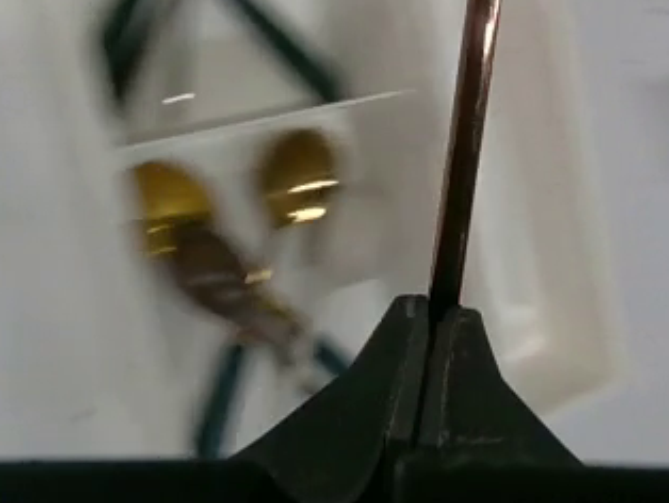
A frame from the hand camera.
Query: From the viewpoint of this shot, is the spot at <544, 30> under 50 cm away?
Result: yes
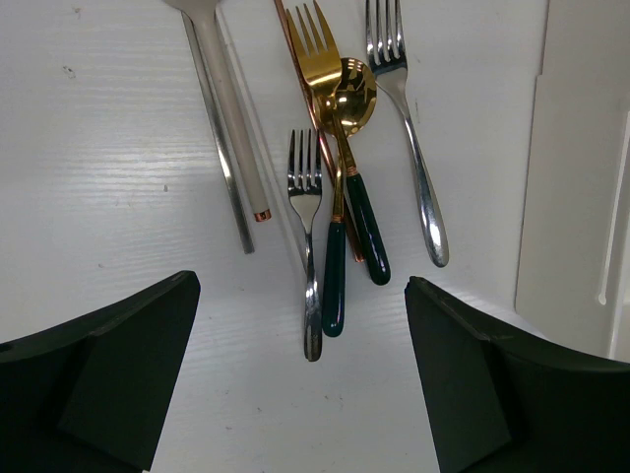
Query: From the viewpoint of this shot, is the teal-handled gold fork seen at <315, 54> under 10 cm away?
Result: no
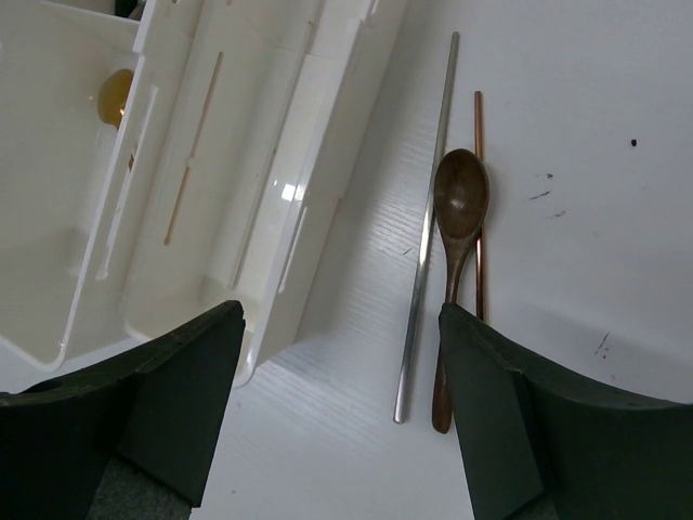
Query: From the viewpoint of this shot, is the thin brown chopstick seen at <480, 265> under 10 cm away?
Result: no
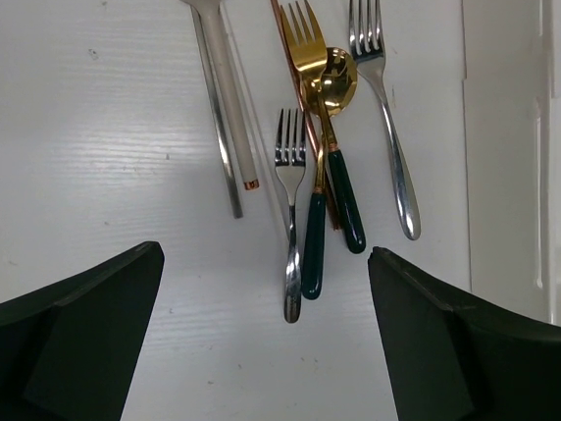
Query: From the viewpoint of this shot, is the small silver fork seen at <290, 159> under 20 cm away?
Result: no
